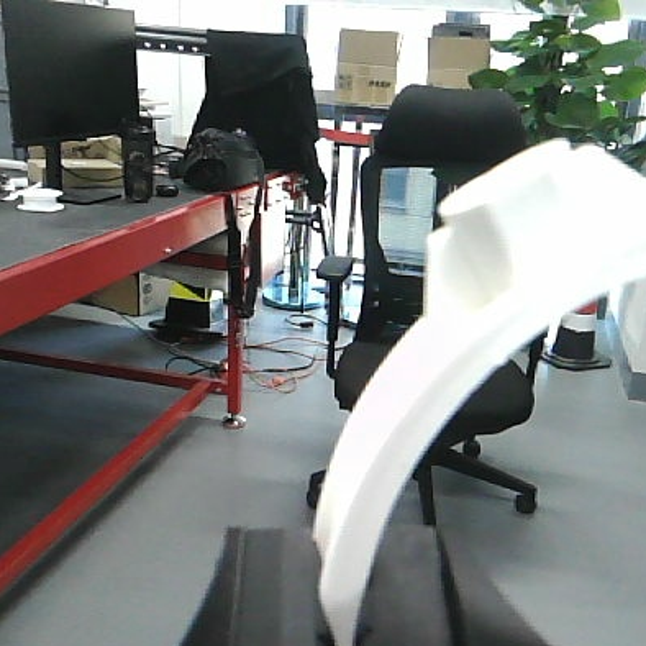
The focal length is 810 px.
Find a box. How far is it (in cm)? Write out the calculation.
Pixel: (366, 69)
Opposite edges: (338, 65), (395, 69)
Size in pixels = sqrt((395 - 338)**2 + (69 - 65)**2) = 57 px
Real size ~ 23.2 cm
Depth = focal length * real size / size in pixels = 810 * 23.2 / 57 = 329.7 cm
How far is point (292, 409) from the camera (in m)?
2.75
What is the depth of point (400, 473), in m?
0.09
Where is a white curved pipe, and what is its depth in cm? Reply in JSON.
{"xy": [538, 238], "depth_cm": 9.0}
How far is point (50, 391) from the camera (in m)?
2.78
